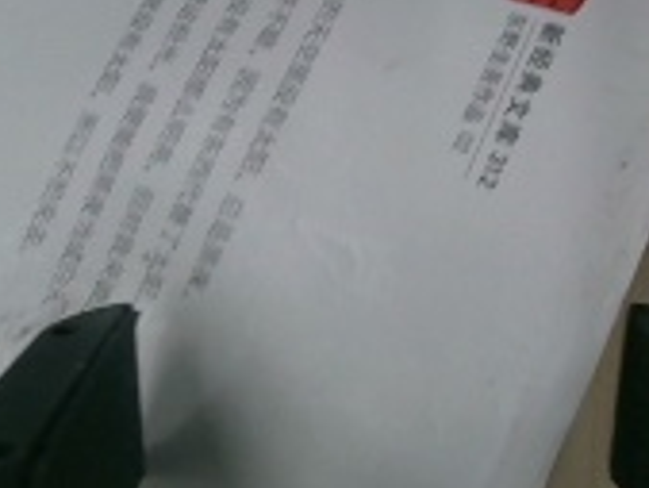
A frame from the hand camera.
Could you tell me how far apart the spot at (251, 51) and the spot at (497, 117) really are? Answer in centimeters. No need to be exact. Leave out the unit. 3
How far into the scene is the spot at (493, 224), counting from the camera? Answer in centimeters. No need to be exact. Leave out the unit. 10
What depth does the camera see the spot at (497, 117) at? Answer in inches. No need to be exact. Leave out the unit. 4
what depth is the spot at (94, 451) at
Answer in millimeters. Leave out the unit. 76
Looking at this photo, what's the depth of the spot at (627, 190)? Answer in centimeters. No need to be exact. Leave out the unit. 10
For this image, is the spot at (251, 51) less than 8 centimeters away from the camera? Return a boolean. false
